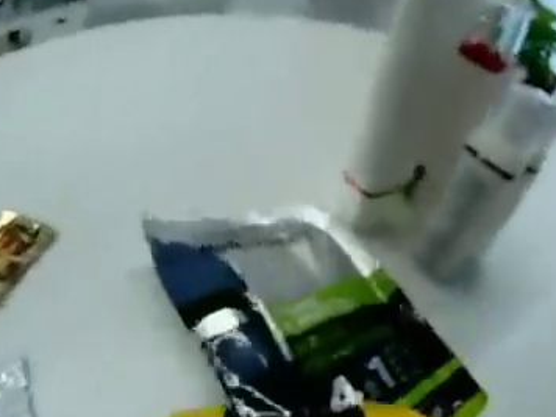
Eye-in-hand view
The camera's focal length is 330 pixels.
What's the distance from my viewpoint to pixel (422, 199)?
19.6 centimeters.
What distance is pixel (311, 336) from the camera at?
13.0 centimeters.
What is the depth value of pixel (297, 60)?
50.1 centimeters.
